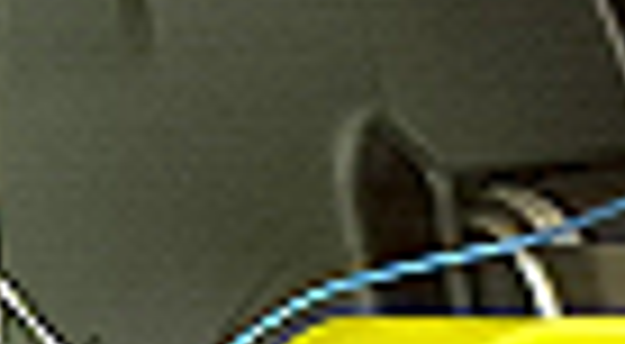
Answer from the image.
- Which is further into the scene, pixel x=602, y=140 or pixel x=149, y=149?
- Pixel x=602, y=140.
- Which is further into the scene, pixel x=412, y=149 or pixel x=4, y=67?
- Pixel x=412, y=149.
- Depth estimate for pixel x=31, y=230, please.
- 40.8 centimeters.
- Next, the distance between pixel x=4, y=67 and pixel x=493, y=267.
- 27.0 centimeters.
